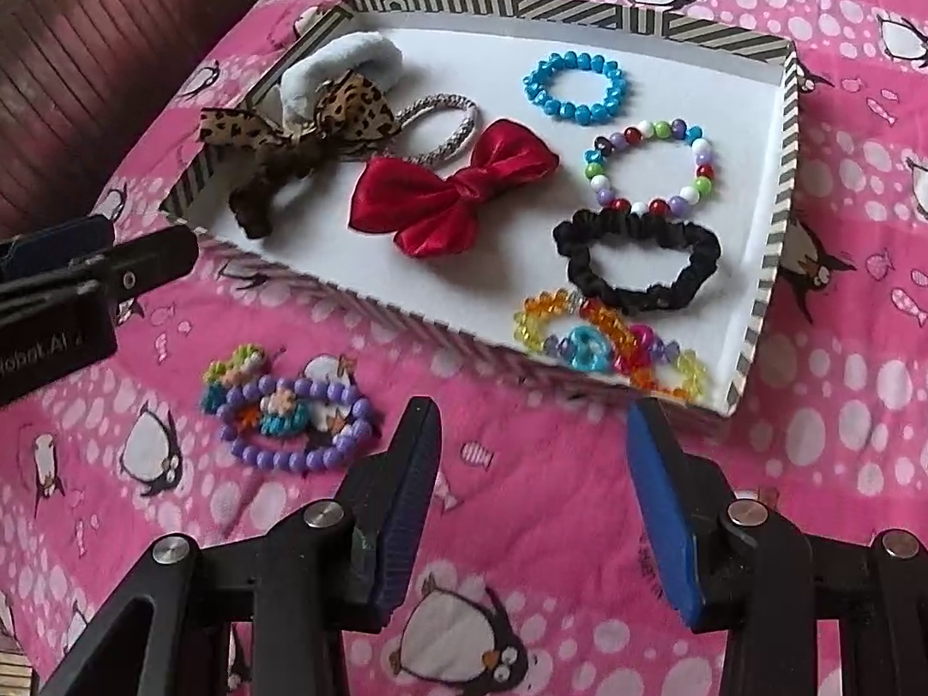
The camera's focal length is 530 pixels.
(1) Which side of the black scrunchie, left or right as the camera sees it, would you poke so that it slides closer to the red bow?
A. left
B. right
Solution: B
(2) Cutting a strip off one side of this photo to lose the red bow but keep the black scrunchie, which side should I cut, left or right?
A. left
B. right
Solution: A
